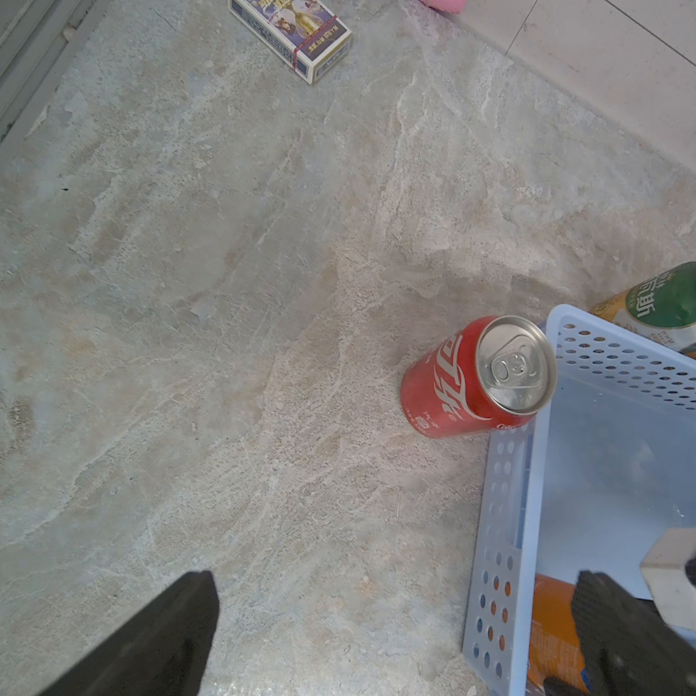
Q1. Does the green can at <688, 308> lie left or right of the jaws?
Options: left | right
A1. right

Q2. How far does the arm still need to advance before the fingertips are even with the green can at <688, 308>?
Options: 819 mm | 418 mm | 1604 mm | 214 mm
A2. 214 mm

